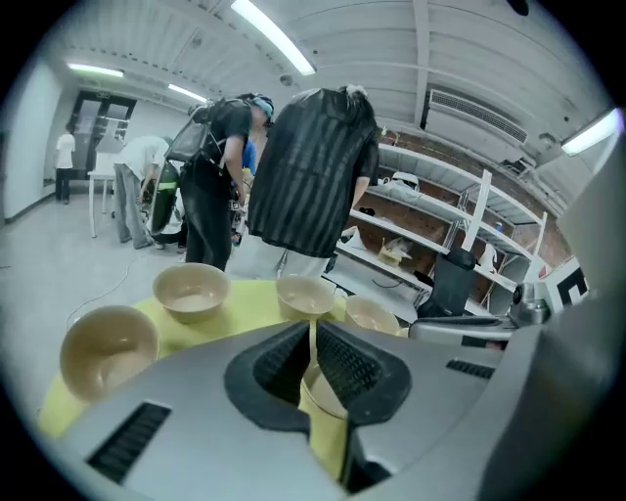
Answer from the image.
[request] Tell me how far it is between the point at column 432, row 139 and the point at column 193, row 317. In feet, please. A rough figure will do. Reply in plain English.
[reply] The distance from the point at column 432, row 139 to the point at column 193, row 317 is 10 feet.
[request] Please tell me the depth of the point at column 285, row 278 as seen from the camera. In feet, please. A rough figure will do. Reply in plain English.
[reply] The camera depth at the point at column 285, row 278 is 1 foot.
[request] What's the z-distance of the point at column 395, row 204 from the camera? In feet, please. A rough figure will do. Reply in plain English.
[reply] From the viewpoint of this photo, the point at column 395, row 204 is 7 feet away.
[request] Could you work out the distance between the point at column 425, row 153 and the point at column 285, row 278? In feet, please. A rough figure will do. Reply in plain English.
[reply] The segment joining the point at column 425, row 153 and the point at column 285, row 278 has a length of 9 feet.
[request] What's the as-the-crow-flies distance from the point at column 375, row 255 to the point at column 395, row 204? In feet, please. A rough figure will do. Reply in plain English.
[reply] The actual distance between the point at column 375, row 255 and the point at column 395, row 204 is close to 3 feet.
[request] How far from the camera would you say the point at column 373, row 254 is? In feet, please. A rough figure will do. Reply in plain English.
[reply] The estimated depth of the point at column 373, row 254 from the camera is 6 feet.
